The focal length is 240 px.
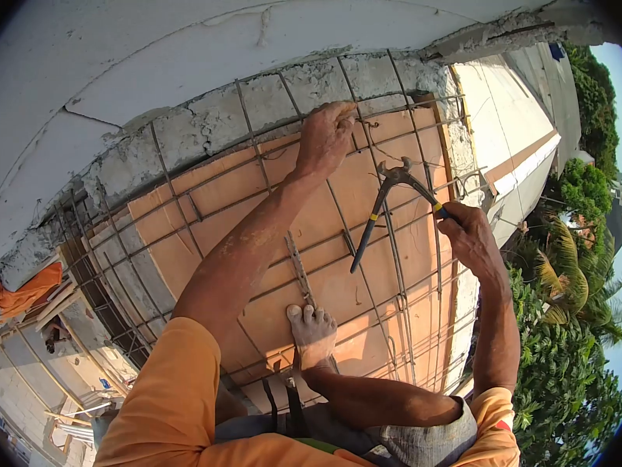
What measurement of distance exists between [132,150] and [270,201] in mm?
284

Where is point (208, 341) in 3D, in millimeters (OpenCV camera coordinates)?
(-106, 112, 212)

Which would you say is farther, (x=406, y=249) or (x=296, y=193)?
(x=406, y=249)

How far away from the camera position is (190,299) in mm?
233

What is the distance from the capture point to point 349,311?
51.3 cm

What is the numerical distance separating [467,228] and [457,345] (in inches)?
26.55

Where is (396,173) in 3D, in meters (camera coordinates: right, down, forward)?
(0.122, -0.085, 0.319)

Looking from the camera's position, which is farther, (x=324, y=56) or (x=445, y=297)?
(x=445, y=297)

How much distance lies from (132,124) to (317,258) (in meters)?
0.41

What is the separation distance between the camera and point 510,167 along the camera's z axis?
388.6 centimetres

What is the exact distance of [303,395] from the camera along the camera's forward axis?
55.3 cm

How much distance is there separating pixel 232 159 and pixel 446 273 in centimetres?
58.5

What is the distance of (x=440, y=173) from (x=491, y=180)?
15.843 ft

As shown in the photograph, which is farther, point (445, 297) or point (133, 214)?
point (445, 297)

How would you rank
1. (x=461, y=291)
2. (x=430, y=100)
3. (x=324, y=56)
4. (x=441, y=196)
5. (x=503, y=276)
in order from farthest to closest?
(x=461, y=291) > (x=441, y=196) > (x=430, y=100) > (x=324, y=56) > (x=503, y=276)

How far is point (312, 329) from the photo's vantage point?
46.2 cm

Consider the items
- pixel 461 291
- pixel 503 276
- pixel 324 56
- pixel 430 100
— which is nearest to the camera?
pixel 503 276

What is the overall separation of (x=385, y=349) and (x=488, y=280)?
42.7 cm

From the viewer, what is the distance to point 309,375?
43.6 centimetres

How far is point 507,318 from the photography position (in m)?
0.23

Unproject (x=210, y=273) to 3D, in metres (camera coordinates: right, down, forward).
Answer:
(-0.110, 0.043, 0.242)

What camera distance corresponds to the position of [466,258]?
0.26 metres

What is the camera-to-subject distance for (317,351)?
450 mm
